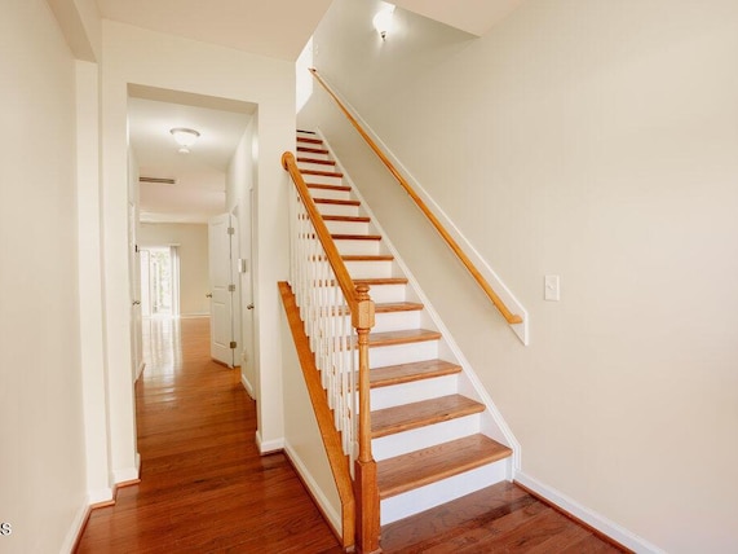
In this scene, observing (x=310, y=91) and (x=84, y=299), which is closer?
(x=84, y=299)

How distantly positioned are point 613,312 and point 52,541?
246 centimetres

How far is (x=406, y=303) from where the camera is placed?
2.95 metres

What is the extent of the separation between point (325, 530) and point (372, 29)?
389 cm

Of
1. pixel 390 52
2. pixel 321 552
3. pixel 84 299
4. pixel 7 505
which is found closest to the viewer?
pixel 7 505

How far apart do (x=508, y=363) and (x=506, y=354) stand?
5 cm

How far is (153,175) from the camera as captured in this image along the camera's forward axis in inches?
216

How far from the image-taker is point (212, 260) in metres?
5.48

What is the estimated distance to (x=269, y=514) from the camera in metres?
1.97

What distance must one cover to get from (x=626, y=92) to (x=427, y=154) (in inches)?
56.0

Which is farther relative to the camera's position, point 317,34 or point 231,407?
point 317,34

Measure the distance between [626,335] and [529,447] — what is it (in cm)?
85

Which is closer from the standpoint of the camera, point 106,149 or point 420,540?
point 420,540

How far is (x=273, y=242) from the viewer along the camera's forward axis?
2663mm

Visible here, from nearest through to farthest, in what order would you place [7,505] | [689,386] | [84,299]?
[7,505]
[689,386]
[84,299]

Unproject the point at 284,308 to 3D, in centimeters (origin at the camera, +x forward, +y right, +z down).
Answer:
(250, -53, 20)

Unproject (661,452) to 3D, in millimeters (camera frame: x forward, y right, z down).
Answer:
(1541, 1179, 707)

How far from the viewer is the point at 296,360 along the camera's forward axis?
235 cm

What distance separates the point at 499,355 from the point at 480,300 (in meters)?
0.34

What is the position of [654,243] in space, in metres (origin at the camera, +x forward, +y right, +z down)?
(1.53, 1.14, -0.13)

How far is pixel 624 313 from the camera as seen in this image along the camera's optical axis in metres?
1.64

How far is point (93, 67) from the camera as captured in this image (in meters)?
2.06

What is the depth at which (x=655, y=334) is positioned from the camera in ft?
5.05
